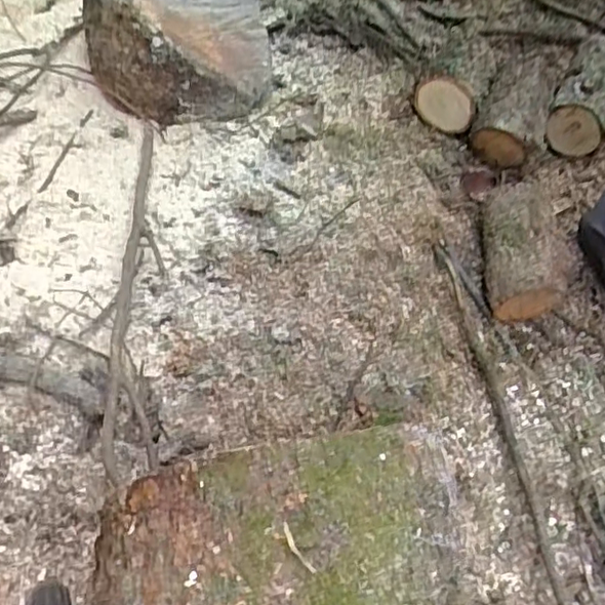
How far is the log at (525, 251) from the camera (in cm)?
104.5
